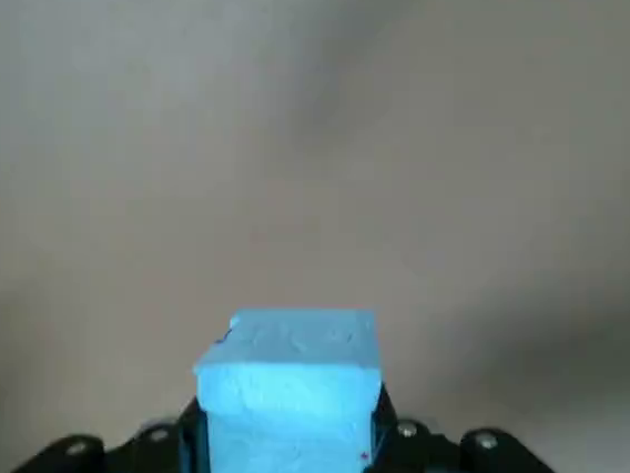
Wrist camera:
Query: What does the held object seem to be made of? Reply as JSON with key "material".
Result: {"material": "foam"}
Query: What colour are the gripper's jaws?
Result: The gripper's jaws are black.
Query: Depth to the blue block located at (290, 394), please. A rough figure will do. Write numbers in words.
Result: Twelve centimetres.
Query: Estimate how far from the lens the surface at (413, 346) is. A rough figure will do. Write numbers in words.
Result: Thirty-three centimetres.
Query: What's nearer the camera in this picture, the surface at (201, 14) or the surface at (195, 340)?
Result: The surface at (201, 14).
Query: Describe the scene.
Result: A light blue block sits between the black jaws of a gripper at the bottom of the view. The background is a plain, blurry greyish-beige surface with soft shadows. Nothing else distinct is visible.
